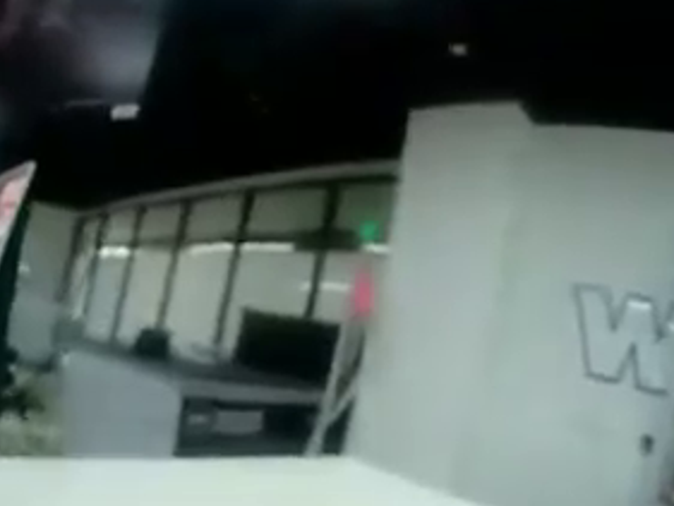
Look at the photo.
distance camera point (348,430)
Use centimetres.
285.1 cm.
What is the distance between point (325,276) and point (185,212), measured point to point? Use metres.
~1.770 m
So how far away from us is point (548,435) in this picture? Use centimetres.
244.4 cm or so.
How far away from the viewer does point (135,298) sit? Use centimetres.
497.0 cm.
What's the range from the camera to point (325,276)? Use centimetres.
Roughly 410.6 cm.
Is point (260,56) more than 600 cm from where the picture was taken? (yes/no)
no
